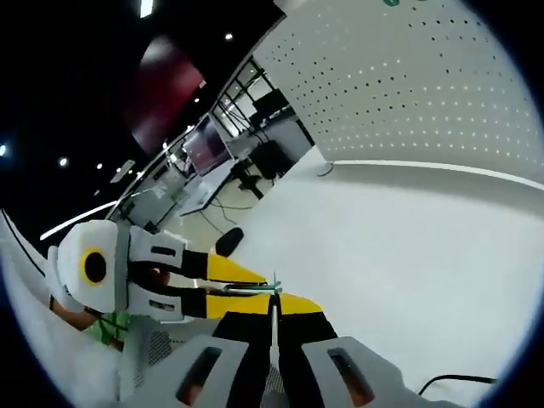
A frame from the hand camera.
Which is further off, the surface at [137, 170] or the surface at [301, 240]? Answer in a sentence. Depth comparison of the surface at [137, 170] and the surface at [301, 240]: the farther is the surface at [137, 170].
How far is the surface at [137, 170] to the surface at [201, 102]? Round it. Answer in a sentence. distance from the surface at [137, 170] to the surface at [201, 102] is roughly 309 cm
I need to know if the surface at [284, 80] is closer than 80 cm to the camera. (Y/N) Y
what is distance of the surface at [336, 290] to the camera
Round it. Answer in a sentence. The camera sees the surface at [336, 290] at a depth of 22 cm.
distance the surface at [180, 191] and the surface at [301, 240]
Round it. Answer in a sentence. The 3D distance between the surface at [180, 191] and the surface at [301, 240] comes to 559 cm.
